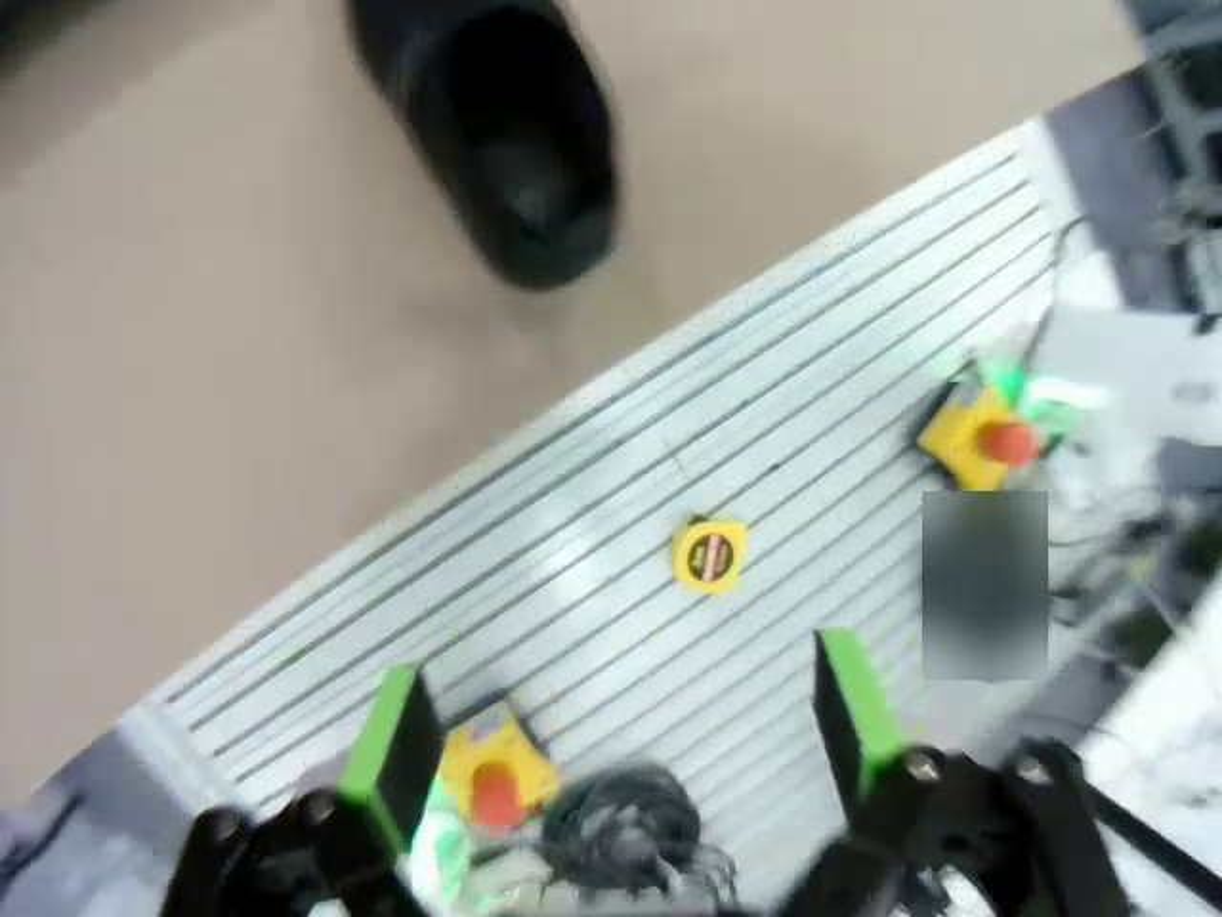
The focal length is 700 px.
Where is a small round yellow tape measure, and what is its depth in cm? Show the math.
Location: (709, 554)
Endpoints: (709, 520), (709, 595)
Size in pixels = 595 - 520 = 75 px
True size ≈ 6.0 cm
Distance = focal length · true size / size in pixels = 700 · 6.0 / 75 = 56.0 cm
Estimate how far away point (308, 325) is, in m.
0.33
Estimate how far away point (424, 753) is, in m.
0.13
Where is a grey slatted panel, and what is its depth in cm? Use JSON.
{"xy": [802, 383], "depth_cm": 55.7}
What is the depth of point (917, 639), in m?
0.64
